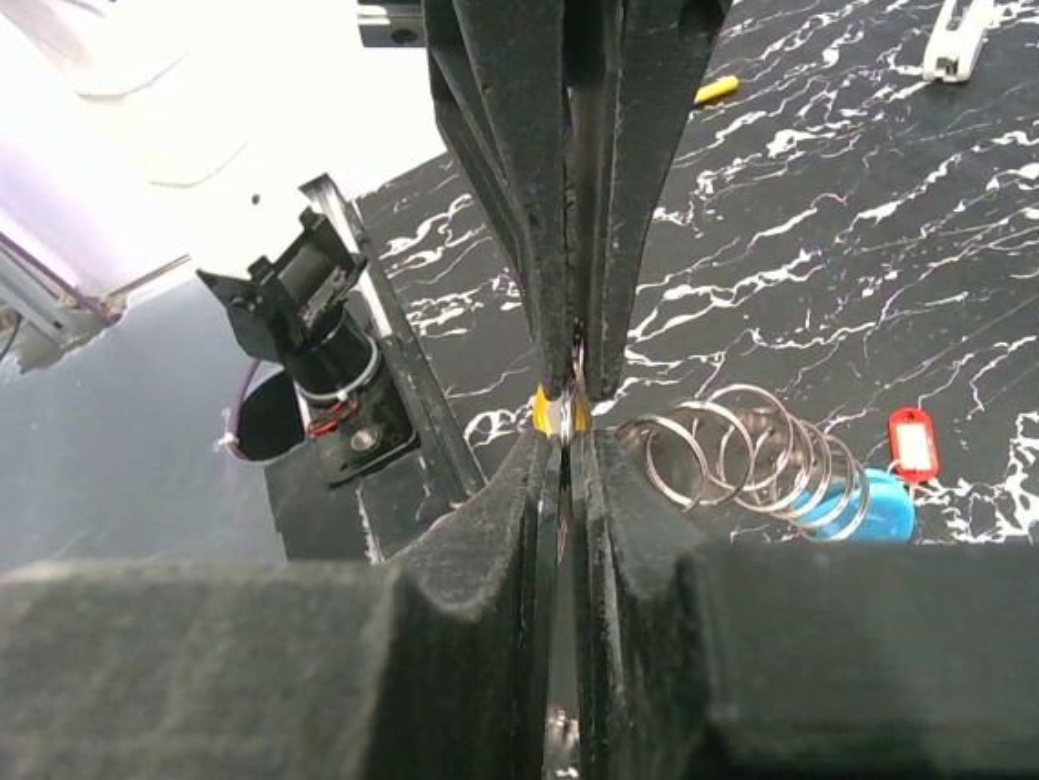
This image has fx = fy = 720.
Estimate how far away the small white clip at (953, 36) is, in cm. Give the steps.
Physical span ≈ 4.2 cm
Edge pixels: (933, 29), (979, 47)
Span in the image = √((979 − 933)² + (47 − 29)²) = 49 px
Distance = focal length × physical span / span in the image = 720 × 4.2 / 49 = 61.7 cm
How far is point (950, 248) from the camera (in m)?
0.485
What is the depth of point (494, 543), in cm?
8.4
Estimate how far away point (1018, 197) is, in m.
0.499
